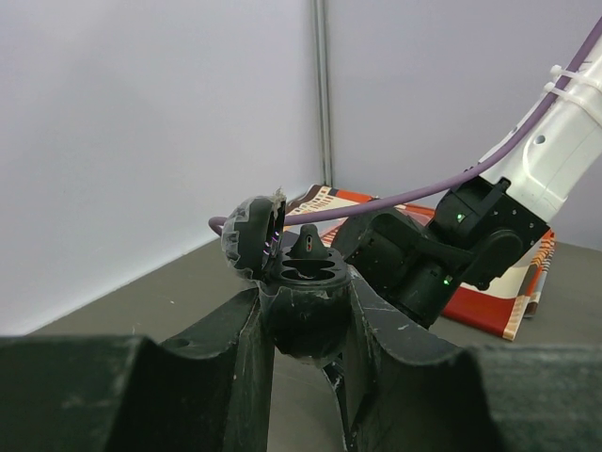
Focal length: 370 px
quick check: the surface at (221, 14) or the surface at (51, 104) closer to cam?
surface at (51, 104)
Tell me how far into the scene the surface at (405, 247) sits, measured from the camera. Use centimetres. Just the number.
31.1
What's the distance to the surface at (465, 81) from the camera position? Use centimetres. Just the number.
75.5
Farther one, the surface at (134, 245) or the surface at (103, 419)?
surface at (134, 245)
